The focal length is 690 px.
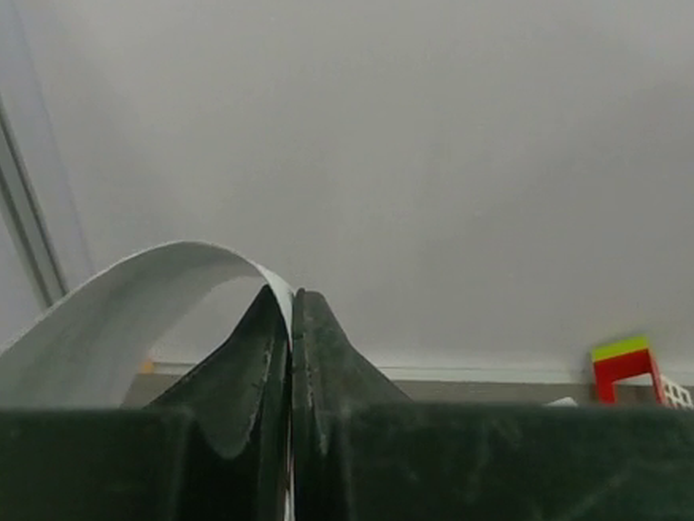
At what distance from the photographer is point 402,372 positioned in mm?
874

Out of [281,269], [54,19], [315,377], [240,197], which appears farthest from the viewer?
[281,269]

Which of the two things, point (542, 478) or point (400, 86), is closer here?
point (542, 478)

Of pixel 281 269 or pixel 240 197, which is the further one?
pixel 281 269

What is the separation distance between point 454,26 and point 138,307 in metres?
0.481

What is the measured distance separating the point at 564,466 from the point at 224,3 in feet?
2.012

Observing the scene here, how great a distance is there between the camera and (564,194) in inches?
28.08

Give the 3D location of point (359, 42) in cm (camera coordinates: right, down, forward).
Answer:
(1.1, -19.7, 60.9)

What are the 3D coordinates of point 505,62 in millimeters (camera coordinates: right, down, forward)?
(143, -179, 622)

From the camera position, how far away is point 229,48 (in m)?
0.614

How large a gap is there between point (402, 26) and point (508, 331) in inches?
15.92

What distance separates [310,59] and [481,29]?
15.5 centimetres

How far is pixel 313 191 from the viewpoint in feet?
2.351

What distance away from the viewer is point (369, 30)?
603 millimetres

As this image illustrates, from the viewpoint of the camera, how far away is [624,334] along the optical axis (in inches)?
33.12

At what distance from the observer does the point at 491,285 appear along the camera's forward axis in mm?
795

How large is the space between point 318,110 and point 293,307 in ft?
1.798

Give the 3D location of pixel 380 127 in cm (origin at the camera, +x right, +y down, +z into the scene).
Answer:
(3.2, -13.0, 66.6)

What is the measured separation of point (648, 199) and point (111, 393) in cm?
64.4

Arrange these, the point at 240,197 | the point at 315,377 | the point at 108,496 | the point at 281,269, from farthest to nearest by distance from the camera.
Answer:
the point at 281,269, the point at 240,197, the point at 315,377, the point at 108,496

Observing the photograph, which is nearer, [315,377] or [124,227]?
[315,377]

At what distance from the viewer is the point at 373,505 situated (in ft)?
0.108

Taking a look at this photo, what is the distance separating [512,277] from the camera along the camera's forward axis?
78.7 cm
